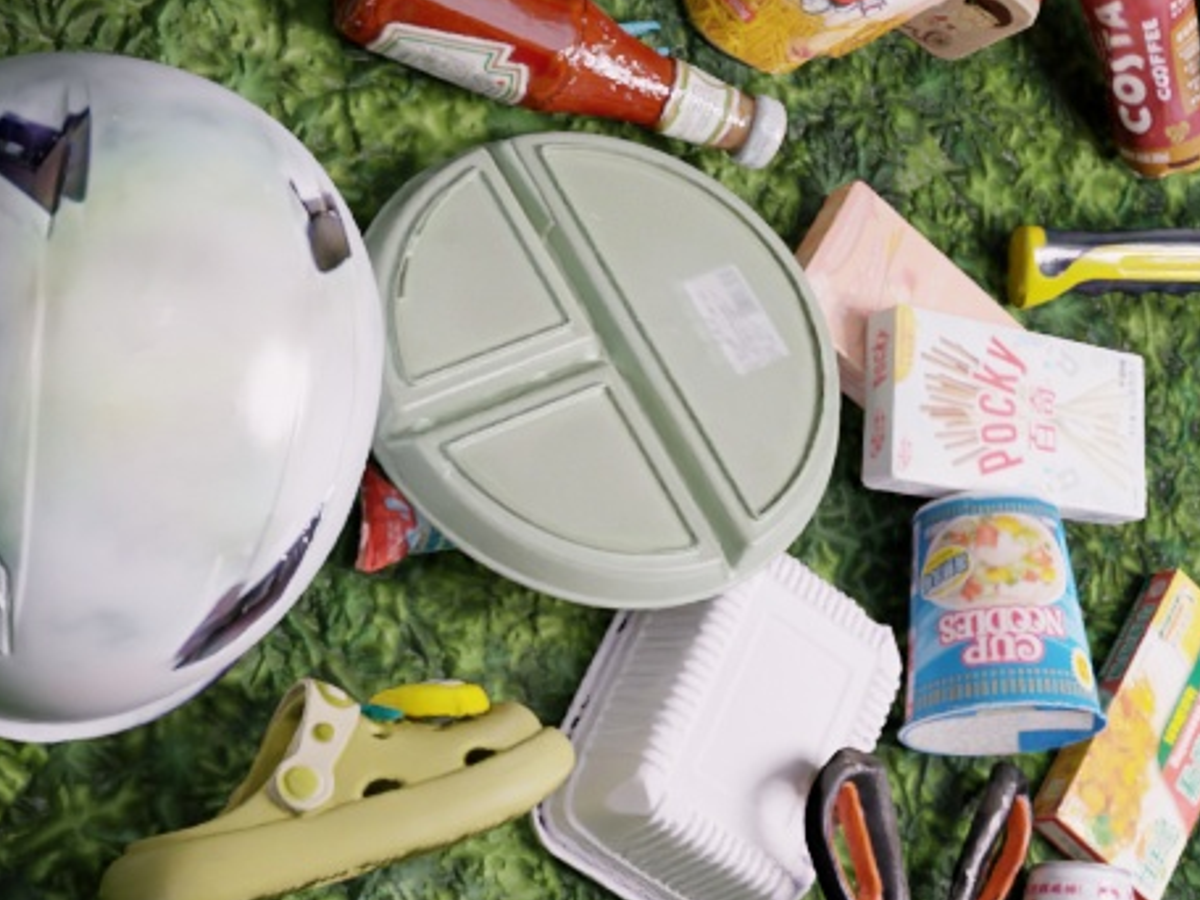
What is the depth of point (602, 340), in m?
1.032
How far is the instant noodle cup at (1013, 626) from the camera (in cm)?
114.0
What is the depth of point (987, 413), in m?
1.160
